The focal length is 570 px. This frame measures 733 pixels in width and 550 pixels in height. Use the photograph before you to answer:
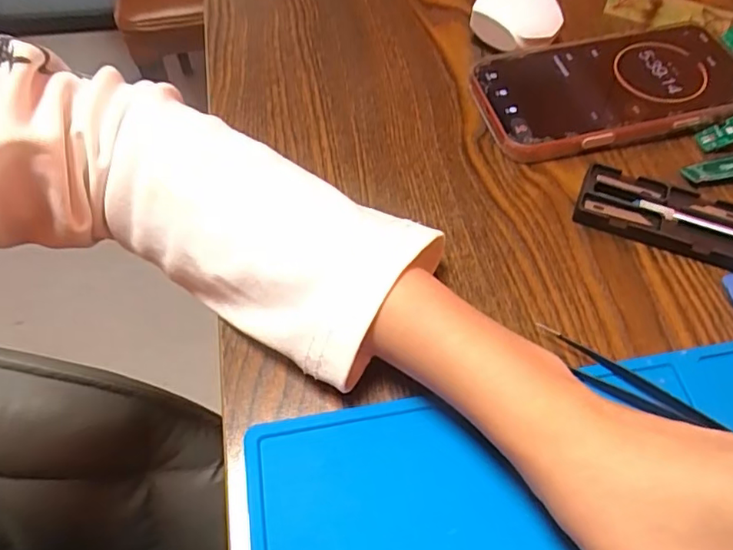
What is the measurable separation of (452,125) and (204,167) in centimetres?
15.2

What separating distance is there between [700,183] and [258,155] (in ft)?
0.775

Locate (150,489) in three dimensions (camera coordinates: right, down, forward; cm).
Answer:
(-16.4, 16.5, 43.9)

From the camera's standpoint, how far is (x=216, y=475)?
444 mm

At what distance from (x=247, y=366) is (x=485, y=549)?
12.2 cm

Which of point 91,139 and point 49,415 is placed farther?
point 49,415

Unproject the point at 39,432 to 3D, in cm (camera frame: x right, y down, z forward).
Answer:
(-23.5, 11.5, 42.2)

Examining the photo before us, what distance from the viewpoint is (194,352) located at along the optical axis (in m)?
1.211

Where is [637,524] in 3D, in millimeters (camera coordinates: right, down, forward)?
(82, 76, 162)

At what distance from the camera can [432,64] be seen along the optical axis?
0.368 m

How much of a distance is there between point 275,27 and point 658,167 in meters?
0.256

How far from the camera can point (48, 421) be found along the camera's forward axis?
0.423 m

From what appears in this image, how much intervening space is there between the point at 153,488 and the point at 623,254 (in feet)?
1.234

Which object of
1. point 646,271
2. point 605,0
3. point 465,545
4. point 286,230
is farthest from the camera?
point 605,0

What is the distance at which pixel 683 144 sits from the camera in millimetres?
323

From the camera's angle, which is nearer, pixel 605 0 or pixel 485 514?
pixel 485 514

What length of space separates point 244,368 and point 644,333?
0.598 feet

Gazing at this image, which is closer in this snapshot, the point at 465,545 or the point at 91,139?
the point at 465,545

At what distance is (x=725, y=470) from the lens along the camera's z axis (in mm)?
155

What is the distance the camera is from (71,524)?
0.448 meters

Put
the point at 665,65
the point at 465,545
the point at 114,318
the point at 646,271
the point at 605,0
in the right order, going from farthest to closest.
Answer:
the point at 114,318 → the point at 605,0 → the point at 665,65 → the point at 646,271 → the point at 465,545

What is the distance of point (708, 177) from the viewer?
11.97 inches

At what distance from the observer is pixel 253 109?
342mm
